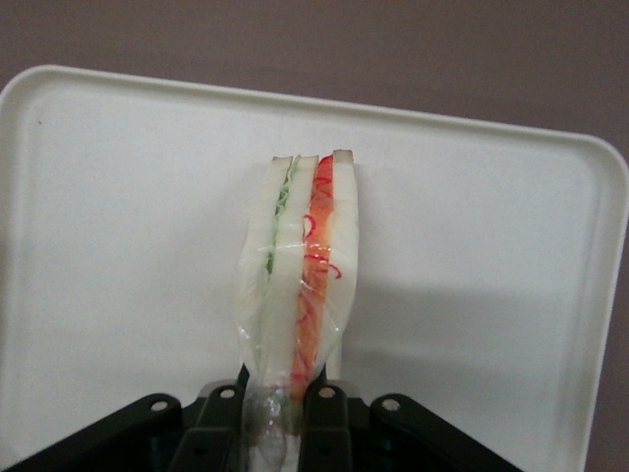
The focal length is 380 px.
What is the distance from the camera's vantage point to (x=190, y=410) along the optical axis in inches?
4.59

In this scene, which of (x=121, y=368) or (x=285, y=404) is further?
(x=121, y=368)

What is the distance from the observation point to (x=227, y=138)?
0.234 metres

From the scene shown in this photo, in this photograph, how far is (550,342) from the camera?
0.792 ft

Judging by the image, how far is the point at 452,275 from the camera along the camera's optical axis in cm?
23.9

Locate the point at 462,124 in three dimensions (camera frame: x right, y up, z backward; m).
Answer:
(0.087, 0.070, -0.229)

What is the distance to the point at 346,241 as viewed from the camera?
14.7 centimetres

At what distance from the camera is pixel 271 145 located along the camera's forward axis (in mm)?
234

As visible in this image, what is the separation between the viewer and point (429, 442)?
9.4cm

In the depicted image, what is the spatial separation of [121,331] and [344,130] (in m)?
0.189

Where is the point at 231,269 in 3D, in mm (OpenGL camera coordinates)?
(-54, -18, -239)

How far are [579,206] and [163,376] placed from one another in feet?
0.930

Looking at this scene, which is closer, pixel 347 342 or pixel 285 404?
pixel 285 404

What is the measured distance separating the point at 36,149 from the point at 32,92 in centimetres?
3.4

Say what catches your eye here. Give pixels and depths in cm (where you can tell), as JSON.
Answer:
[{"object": "sandwich", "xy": [312, 266], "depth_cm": 14.1}, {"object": "tray", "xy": [472, 237]}]

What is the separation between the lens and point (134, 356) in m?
0.242

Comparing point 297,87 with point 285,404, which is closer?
point 285,404

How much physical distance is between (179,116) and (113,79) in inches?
1.70
